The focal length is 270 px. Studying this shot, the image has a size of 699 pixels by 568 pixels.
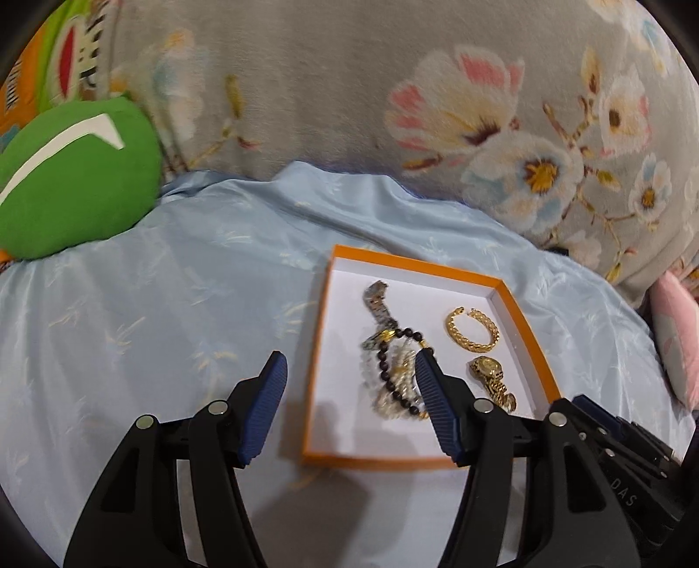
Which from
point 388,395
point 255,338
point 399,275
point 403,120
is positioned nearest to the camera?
point 388,395

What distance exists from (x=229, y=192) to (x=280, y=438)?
0.332 meters

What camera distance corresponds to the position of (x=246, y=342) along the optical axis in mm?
192

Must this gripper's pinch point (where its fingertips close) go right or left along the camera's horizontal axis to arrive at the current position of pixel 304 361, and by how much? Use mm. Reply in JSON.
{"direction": "left", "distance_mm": 33}

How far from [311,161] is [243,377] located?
318 mm

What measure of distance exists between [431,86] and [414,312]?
0.284 meters

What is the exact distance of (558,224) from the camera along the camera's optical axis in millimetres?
383

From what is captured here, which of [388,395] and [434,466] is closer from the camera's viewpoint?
[434,466]

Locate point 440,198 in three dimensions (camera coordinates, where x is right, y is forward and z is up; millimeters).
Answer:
(143, 391, 134)

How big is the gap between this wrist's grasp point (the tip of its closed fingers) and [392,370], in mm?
70

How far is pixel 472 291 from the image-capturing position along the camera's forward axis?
0.979ft

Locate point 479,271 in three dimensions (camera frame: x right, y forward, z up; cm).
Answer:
(16.3, 31.0, 1.6)

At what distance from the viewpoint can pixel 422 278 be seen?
0.954 feet

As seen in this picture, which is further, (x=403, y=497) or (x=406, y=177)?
(x=406, y=177)

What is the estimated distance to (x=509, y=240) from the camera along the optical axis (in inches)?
13.34

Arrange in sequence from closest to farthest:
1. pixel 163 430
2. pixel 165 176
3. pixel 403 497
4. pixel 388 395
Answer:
pixel 163 430 < pixel 403 497 < pixel 388 395 < pixel 165 176

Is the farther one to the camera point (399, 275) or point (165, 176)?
point (165, 176)

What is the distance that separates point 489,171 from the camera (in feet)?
1.123

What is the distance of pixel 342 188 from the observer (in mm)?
346

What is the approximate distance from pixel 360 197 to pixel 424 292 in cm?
15.1

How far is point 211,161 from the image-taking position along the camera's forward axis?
0.363 m

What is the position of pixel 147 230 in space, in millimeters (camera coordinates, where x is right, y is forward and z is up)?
(-244, 251, 65)

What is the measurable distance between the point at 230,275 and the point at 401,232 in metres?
0.212

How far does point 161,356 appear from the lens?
0.158m

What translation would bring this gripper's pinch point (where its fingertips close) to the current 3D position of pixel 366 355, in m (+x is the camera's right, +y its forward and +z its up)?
(0.014, 0.079, -0.022)

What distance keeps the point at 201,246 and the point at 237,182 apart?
0.145 meters

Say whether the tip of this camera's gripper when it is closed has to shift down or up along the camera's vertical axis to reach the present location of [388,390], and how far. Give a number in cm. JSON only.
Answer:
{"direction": "down", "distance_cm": 3.8}
